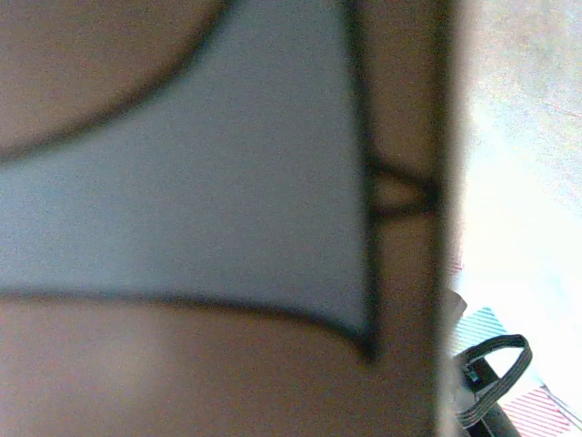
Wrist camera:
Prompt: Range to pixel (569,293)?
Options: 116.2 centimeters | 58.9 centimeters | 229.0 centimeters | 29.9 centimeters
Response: 29.9 centimeters

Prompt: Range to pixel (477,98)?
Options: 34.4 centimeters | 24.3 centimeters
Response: 24.3 centimeters

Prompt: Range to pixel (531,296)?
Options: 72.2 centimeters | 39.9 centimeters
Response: 39.9 centimeters

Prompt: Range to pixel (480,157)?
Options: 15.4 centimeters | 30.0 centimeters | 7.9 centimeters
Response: 30.0 centimeters

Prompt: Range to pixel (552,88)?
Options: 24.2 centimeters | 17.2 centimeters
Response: 17.2 centimeters

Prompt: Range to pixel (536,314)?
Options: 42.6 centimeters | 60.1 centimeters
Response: 42.6 centimeters

